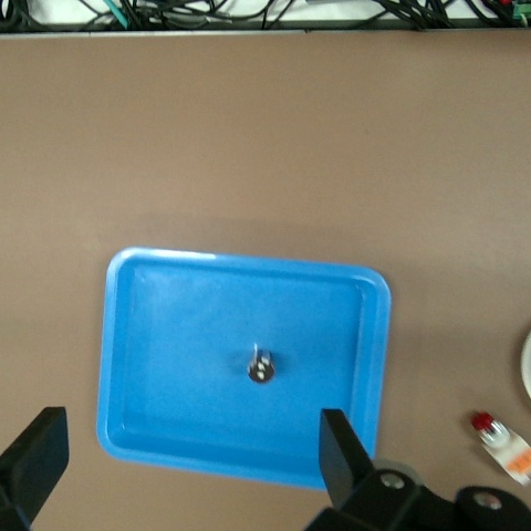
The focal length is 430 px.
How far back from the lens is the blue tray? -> Estimated at 0.538 meters.
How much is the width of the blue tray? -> It's about 0.336 meters across.
